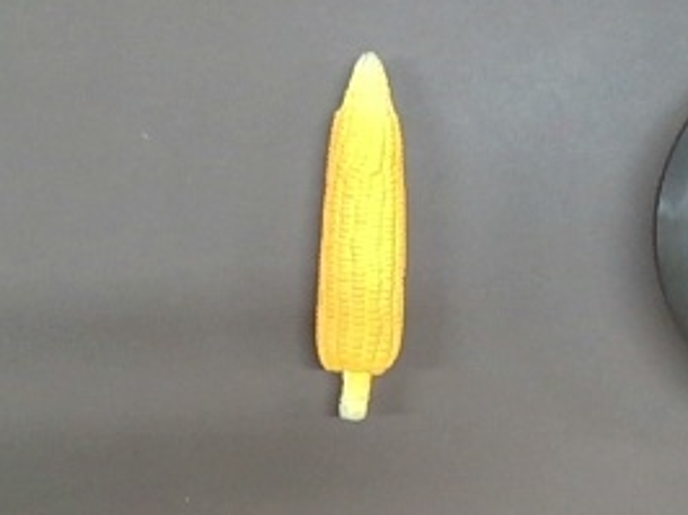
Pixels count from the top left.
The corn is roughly 4.5 centimetres across.
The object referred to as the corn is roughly 20.7 centimetres long.
